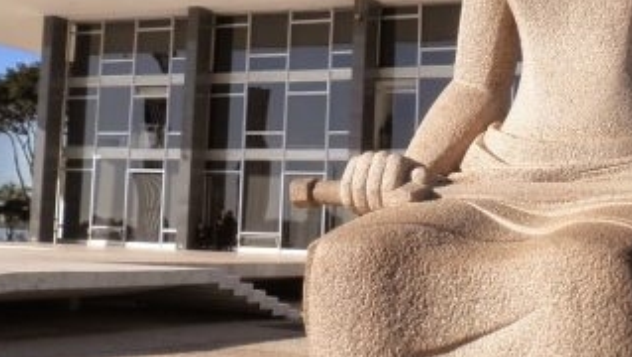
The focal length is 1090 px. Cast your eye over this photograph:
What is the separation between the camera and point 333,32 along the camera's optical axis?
23228mm

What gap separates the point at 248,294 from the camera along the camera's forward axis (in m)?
13.8

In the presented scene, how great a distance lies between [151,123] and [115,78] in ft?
4.83

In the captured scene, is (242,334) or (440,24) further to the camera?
(440,24)

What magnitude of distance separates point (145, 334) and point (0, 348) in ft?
6.36

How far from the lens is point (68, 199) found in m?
26.1

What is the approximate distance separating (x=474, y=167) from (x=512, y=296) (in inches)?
34.1

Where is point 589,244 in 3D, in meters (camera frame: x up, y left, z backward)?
(-0.13, -0.54, -2.15)

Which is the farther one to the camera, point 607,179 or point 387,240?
point 607,179

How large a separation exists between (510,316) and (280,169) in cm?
2160

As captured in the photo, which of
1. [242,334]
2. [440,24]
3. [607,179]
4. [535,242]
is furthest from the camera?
[440,24]

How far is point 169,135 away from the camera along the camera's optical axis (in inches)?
976

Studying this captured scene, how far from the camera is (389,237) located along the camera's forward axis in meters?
2.40

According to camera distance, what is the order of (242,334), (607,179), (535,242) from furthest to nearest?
1. (242,334)
2. (607,179)
3. (535,242)

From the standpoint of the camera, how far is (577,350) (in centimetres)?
213

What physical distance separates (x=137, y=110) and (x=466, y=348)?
77.2 feet

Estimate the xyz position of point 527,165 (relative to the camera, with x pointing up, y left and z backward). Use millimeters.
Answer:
(34, -577, -2942)

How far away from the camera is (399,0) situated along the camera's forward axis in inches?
881

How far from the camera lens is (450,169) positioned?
10.8 feet

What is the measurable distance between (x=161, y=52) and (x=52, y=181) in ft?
13.0

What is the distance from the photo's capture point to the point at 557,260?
85.9 inches

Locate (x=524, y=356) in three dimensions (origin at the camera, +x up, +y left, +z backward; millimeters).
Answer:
(-366, -431, -2256)

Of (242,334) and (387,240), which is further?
(242,334)
